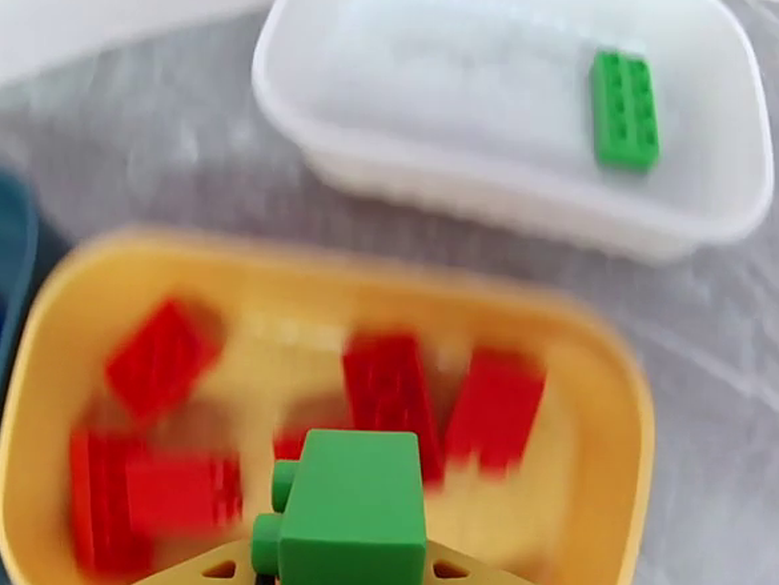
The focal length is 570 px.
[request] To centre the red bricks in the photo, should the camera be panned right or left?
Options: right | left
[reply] left
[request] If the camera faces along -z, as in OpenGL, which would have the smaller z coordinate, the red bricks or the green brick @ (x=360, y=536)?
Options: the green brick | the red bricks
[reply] the red bricks
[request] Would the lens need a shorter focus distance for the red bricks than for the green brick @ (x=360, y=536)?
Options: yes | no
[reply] no
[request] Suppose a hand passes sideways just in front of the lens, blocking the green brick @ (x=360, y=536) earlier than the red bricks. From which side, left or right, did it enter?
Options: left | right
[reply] right
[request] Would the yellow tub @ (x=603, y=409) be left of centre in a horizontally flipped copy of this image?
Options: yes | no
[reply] yes
